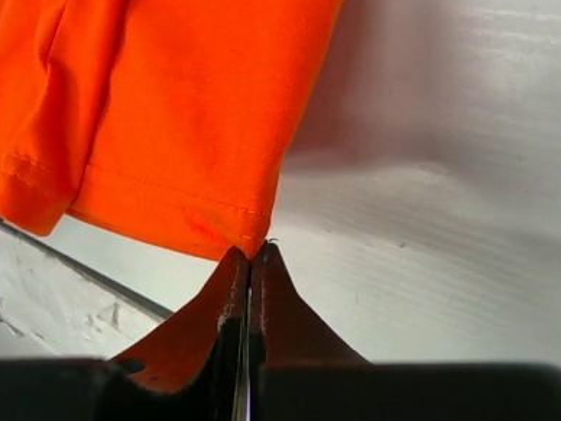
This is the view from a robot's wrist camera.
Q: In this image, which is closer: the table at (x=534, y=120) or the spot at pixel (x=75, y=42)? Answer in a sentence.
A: The table at (x=534, y=120) is nearer.
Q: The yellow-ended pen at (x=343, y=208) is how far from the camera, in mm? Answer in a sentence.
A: I can't spot any yellow-ended pen.
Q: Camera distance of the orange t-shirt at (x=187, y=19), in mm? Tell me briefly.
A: About 175 mm.
